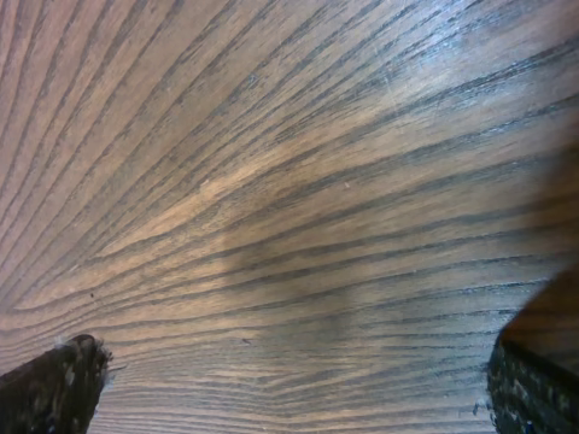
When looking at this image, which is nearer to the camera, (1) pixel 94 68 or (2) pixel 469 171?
(2) pixel 469 171

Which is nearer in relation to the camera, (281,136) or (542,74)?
(542,74)

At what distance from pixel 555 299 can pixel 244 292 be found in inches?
3.60

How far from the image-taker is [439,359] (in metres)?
0.10

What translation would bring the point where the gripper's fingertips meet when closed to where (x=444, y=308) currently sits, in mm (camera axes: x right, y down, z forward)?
(36, -11, 3)

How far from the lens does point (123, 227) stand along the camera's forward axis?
160mm

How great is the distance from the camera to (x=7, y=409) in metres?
0.06

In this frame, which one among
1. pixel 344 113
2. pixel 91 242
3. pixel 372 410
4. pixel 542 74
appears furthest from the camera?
pixel 91 242

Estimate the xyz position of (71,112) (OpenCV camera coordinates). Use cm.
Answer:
(-8.1, -3.9, 14.7)

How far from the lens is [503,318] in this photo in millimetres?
90

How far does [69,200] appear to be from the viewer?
0.17 metres

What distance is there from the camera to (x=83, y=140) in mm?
150

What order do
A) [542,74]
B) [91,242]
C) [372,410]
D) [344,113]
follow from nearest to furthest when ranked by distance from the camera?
1. [542,74]
2. [344,113]
3. [372,410]
4. [91,242]

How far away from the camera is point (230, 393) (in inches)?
6.66

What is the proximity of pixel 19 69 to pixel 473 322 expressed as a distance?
18.0 cm

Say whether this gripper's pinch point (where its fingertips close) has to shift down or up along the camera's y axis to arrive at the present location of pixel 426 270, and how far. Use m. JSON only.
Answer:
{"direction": "up", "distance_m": 0.021}

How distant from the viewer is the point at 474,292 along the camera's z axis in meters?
0.09

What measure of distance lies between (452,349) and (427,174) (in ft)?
0.16

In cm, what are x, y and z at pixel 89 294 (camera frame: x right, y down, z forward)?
(-10.2, 4.0, 20.3)

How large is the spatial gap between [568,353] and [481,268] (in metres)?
0.03

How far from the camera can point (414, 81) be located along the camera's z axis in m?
0.08

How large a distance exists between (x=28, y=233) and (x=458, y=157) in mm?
217

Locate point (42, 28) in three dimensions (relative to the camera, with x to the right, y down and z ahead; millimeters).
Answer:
(-84, -65, 135)

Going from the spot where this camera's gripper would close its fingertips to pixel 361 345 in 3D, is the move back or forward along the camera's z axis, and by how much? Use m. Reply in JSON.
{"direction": "forward", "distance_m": 0.023}

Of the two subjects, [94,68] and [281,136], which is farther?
[94,68]

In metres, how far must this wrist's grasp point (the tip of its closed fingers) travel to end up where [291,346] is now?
0.04

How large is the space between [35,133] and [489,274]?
0.581ft
